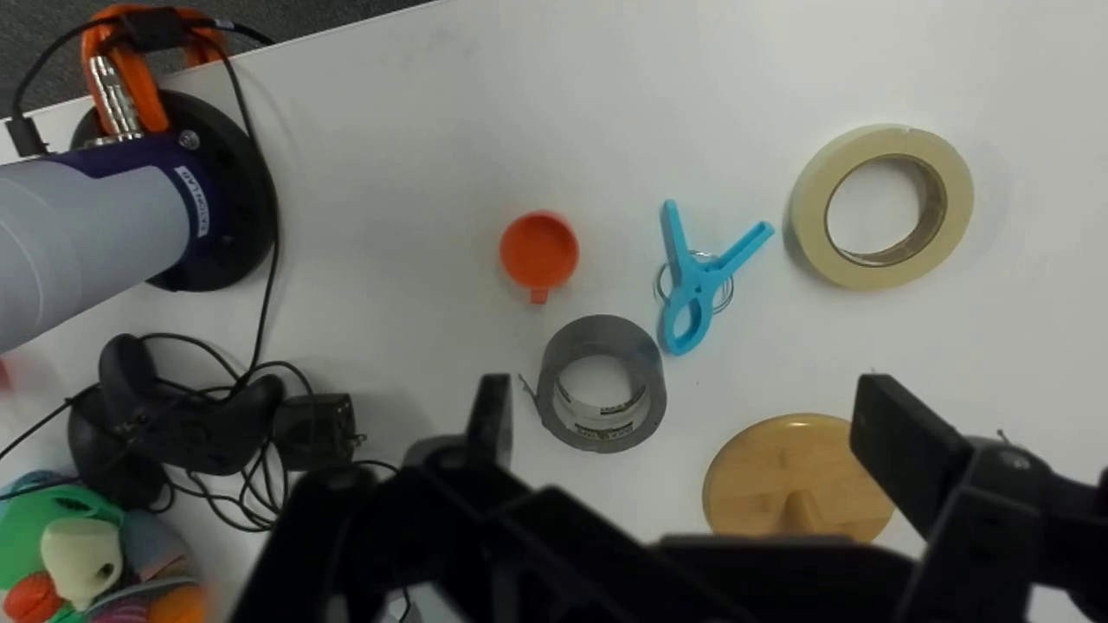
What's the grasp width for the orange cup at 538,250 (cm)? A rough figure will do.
approx. 6 cm
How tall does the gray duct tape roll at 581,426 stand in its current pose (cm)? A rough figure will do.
approx. 5 cm
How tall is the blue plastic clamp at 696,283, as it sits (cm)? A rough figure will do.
approx. 2 cm
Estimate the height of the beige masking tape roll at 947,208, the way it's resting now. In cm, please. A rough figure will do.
approx. 2 cm
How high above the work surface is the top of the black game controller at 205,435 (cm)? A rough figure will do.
approx. 5 cm
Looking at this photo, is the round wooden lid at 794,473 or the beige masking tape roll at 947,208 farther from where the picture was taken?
the round wooden lid
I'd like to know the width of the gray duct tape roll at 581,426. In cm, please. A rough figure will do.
approx. 10 cm
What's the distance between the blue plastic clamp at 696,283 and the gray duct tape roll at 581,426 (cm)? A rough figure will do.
approx. 15 cm
